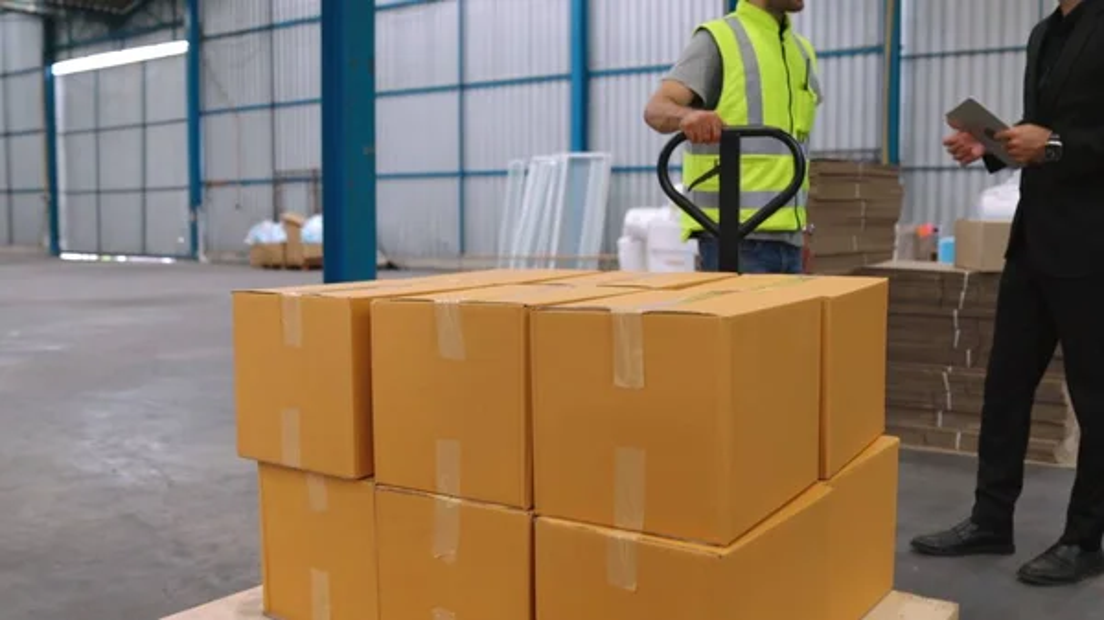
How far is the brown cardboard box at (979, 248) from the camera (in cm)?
433.2
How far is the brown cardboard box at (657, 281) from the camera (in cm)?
208.6
